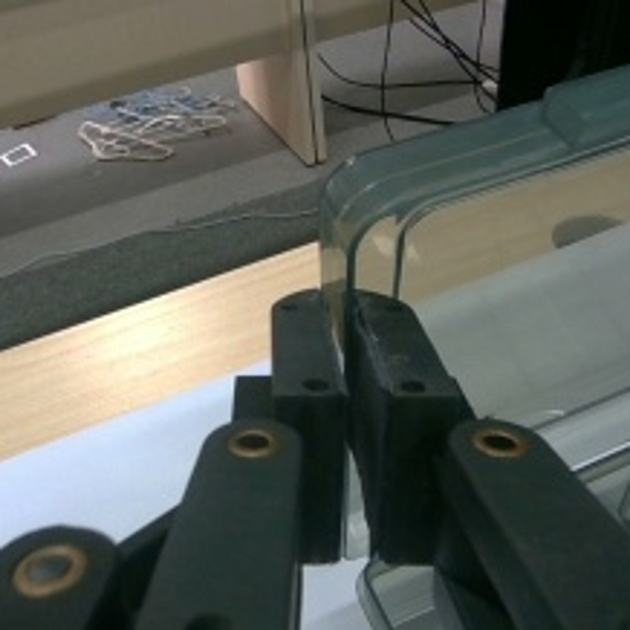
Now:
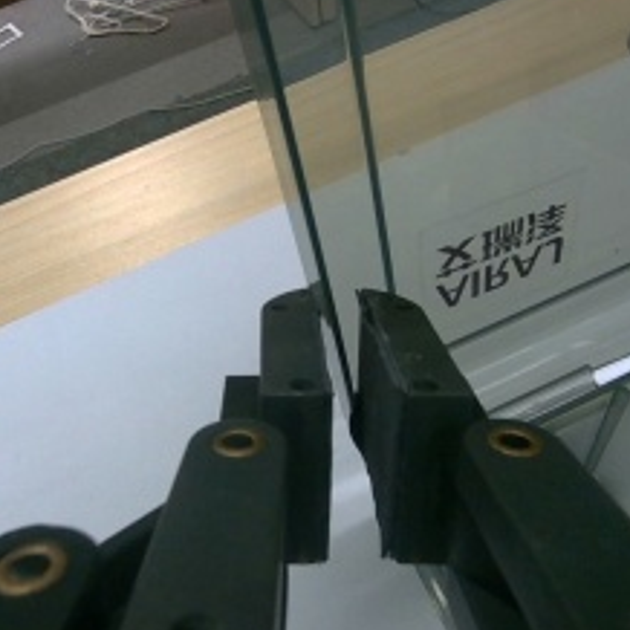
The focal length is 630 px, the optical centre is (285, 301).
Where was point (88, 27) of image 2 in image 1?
[98, 151]
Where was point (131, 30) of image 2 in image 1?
[138, 157]
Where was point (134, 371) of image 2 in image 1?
[164, 481]
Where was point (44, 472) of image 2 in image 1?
hidden
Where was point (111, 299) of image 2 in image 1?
[145, 422]
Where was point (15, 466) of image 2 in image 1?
hidden
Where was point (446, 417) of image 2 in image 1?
on the gripper
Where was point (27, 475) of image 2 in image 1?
hidden
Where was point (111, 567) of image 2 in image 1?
on the gripper
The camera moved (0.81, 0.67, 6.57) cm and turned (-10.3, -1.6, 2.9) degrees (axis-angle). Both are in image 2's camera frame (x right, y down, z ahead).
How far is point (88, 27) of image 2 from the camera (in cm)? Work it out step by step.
Same point in image 1: (98, 151)
Lens distortion: small
Corrected for the turn = (98, 151) rotated by (10.3, 1.6, -2.9) degrees = (96, 36)
Disparity in y = 36 - 27 = 9 px, too small to triangulate
Estimated depth ~ 184.5 cm
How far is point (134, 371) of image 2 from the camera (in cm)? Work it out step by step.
Same point in image 1: (164, 481)
Lens distortion: small
Corrected for the turn = (164, 481) rotated by (10.3, 1.6, -2.9) degrees = (192, 368)
Disparity in x = 192 - 134 = 58 px
Pixels from centre = 192 - 285 = -93 px
Depth = (focal length * move right - pixels from centre * move ahead) / disparity = (630 * 0.81 - (-93) * 6.57) / 58 = (510.3 - (-611.01)) / 58 = 1121.31 / 58 = 19.3 cm
